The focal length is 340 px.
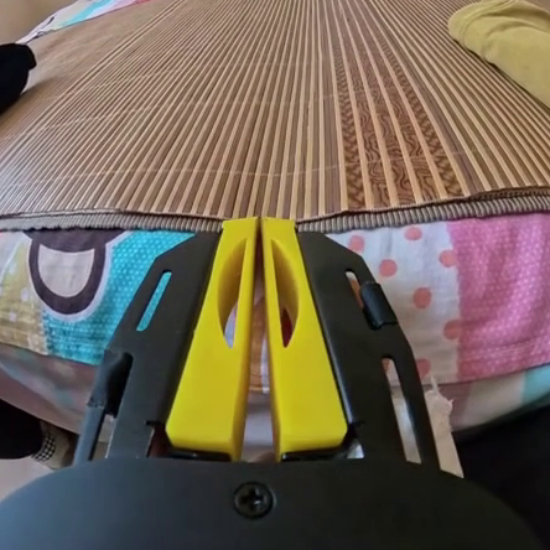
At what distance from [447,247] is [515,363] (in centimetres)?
7.1

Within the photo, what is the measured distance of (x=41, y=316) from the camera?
20.6 cm

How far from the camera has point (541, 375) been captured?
149 mm

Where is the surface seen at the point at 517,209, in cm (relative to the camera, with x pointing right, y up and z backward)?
(13.6, 3.2, -16.5)

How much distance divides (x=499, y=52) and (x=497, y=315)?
280mm

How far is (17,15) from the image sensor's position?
4.108 ft

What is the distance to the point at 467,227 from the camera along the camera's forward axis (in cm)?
17.0

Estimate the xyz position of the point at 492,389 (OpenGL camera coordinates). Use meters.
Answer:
(0.113, -0.062, -0.157)

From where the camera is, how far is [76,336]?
20.2 centimetres

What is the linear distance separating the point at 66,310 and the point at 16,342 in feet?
0.220

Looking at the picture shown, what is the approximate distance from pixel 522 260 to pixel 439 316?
56 millimetres

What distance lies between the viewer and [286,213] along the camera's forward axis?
203mm

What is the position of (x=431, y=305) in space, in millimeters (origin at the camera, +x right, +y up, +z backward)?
(77, -16, -162)

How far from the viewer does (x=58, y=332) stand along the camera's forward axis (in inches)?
8.05

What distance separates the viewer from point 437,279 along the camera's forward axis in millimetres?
164

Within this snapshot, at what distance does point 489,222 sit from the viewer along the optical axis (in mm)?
167
